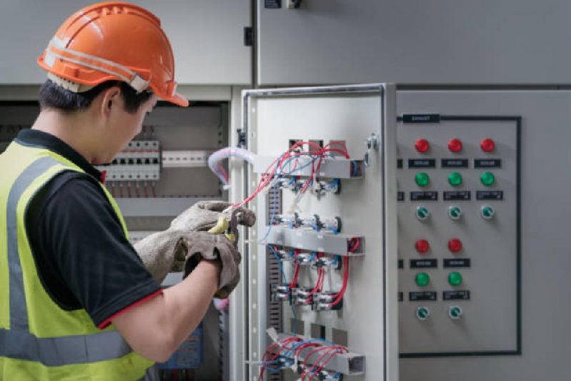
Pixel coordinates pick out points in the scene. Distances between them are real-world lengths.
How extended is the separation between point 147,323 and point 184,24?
1349 mm

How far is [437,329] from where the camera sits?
7.55 ft

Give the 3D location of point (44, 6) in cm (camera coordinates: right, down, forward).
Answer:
(-78, -59, 224)

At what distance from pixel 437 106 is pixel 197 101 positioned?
0.96 metres

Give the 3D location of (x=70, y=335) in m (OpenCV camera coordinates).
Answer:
(-0.39, 0.26, 1.26)

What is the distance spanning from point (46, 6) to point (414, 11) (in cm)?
121

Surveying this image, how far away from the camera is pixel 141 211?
8.75 feet

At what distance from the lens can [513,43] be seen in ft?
7.82

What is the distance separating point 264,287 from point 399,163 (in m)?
0.61

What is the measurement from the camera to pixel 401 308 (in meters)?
2.29

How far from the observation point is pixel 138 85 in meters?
1.37

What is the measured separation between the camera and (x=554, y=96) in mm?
2365

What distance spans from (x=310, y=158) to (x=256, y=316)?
0.56 m

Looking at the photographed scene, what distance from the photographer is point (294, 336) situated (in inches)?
81.7

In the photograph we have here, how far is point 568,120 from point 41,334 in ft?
6.13

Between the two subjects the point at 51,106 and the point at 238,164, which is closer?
the point at 51,106

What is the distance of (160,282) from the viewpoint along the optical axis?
1710 millimetres

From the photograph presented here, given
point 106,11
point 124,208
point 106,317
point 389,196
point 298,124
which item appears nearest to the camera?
point 106,317

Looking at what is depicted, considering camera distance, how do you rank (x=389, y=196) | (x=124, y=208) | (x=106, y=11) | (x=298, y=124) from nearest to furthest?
(x=106, y=11) → (x=389, y=196) → (x=298, y=124) → (x=124, y=208)

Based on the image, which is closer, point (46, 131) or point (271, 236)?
point (46, 131)

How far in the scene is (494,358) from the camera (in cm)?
233

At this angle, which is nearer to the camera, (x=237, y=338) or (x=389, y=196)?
(x=389, y=196)

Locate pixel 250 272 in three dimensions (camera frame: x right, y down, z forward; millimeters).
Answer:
(-110, 258, 2184)
